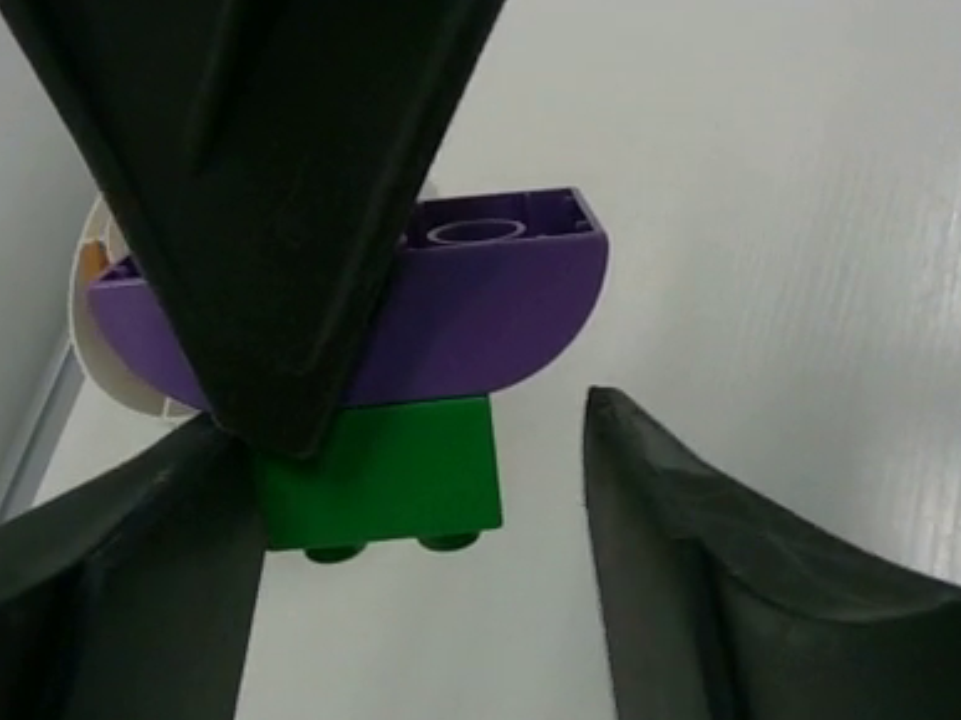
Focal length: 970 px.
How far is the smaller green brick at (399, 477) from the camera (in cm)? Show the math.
Physical span ≈ 3.1 cm
Edge pixels: (258, 492), (495, 467)
Span in pixels = √((495 − 258)² + (492 − 467)²) = 238 px
Distance from the camera = focal length × physical span ÷ span in pixels = 970 × 3.1 ÷ 238 = 12.6 cm
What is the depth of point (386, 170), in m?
0.101
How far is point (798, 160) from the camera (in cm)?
37.6
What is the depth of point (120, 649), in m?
0.087
